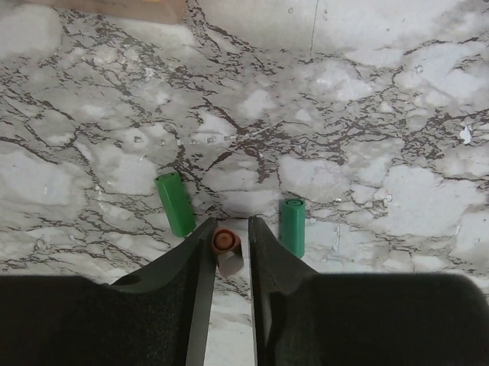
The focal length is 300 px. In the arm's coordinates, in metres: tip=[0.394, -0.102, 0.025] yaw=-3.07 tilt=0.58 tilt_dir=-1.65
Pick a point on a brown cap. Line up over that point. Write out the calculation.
Brown cap: pixel (224, 242)
Spot straight below the gripper: (232, 224)
Gap right in the image ≈ -0.005 m
Gap up in the image ≈ 0.000 m
Image right, in the arm's axes = (cos(yaw), sin(yaw)) = (cos(-3.07), sin(-3.07)) = (-0.997, -0.072)
Image up, in the arm's axes = (-sin(yaw), cos(yaw)) = (0.072, -0.997)
Move = gap right × image right + gap up × image up = -0.005 × (-0.997, -0.072) + 0.000 × (0.072, -0.997) = (0.005, 0.000) m
Target = tip + move = (0.394, -0.102) + (0.005, 0.000) = (0.399, -0.102) m
Length of the move = √(0.005² + 0.000²) = 0.005 m
Already lined up (within 0.02 m)? 0.005 < 0.02, so yes
